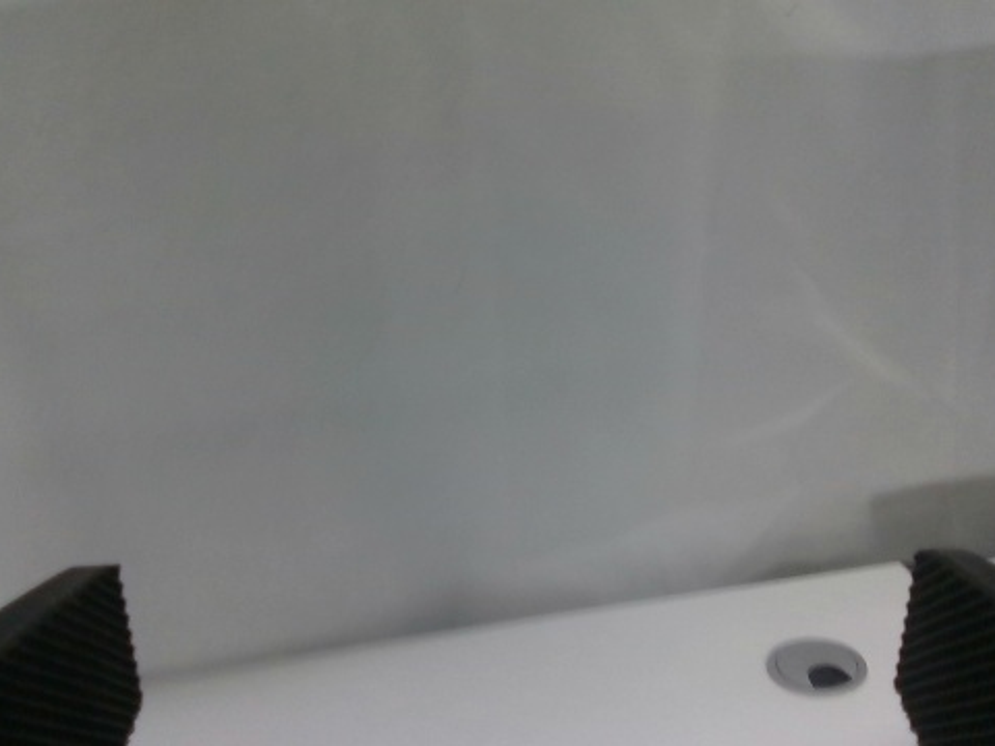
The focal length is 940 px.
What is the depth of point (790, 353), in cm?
64.6
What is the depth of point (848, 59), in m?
0.59
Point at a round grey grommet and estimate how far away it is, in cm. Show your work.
Position in the image: (815, 666)
Endpoints: (768, 667), (865, 667)
Size in pixels = 865 - 768 = 97 px
Physical size ~ 5.6 cm
Depth = focal length * physical size / size in pixels = 940 * 5.6 / 97 = 54.3 cm
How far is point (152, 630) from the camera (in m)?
0.63
